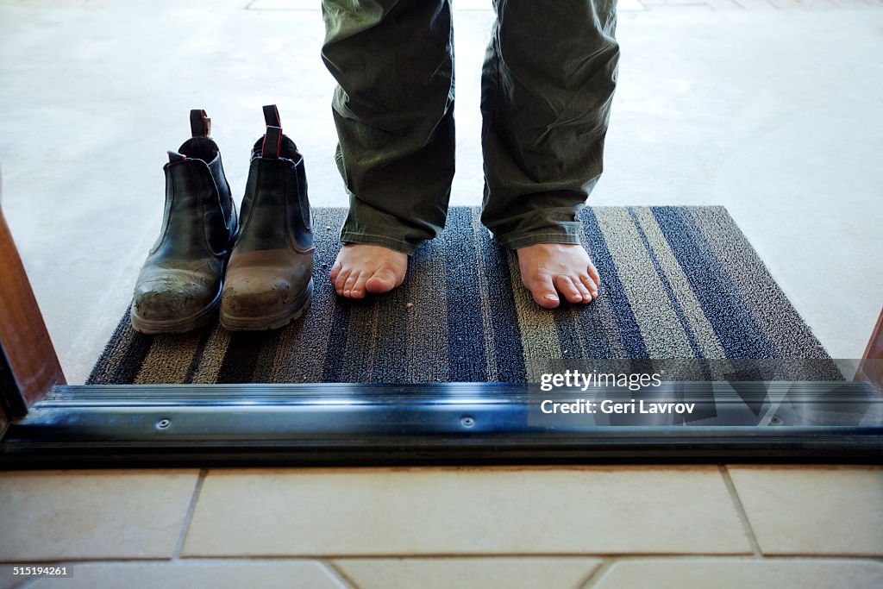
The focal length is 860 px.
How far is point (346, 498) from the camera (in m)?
0.757
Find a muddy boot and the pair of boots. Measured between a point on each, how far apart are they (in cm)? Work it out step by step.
Muddy boot: at (270, 238), depth ~ 98.9 cm
Pair of boots: at (229, 241), depth ~ 103.7 cm
Gap across the image ~ 5.9 cm
Depth gap = 103.7 - 98.9 = 4.8 cm
Straight-line distance = sqrt(gap across the image**2 + depth gap**2) = sqrt(5.9**2 + 4.8**2) = 7.6 cm
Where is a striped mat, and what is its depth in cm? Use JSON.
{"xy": [497, 313], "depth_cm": 99.5}
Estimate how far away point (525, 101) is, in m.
0.977
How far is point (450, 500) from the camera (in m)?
0.756
